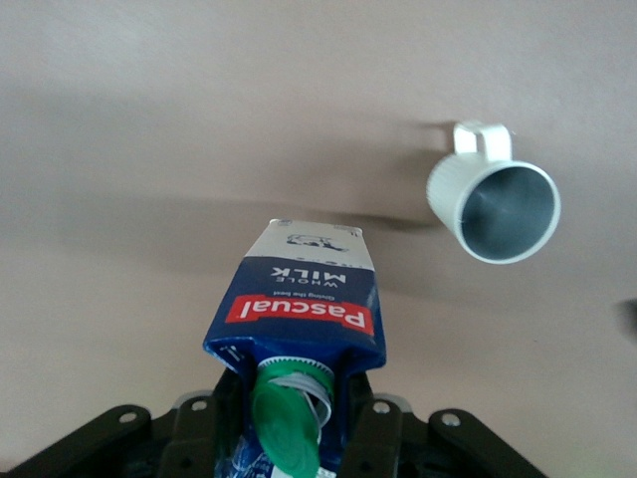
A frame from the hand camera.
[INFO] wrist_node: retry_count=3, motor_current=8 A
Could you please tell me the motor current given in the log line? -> 8 A
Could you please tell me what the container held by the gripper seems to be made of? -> It seems to be made of coated cardboard, with a plastic cap.
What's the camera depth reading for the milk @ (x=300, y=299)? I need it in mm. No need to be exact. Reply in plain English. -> Around 154 mm.
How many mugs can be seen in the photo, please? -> Just one
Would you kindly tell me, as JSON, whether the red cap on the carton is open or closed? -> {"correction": "The cap on the carton is green, not red.", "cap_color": "green", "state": "open"}
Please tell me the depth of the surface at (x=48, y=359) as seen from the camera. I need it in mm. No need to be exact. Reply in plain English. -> Maybe 458 mm.
